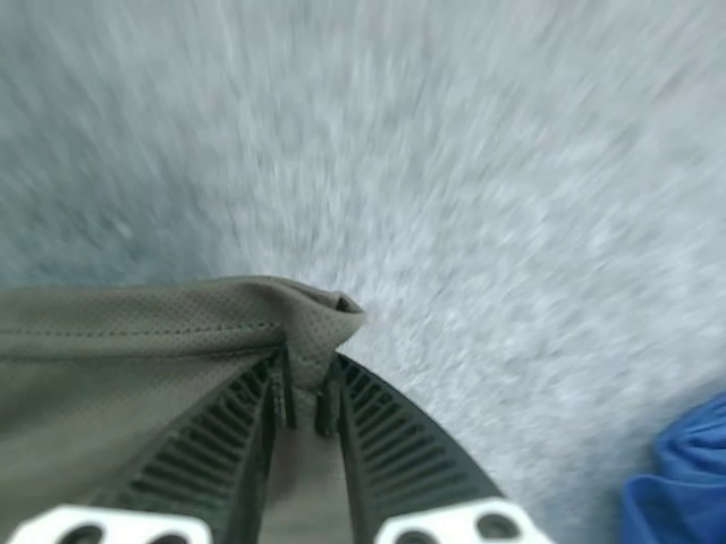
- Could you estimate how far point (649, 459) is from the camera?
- 21.0 cm
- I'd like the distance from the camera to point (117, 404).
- 15.9 cm
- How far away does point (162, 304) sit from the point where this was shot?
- 15.4 cm
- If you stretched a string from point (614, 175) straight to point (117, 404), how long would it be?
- 19.4 cm
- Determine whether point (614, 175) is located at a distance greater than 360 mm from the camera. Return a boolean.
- False
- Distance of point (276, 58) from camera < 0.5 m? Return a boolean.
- True
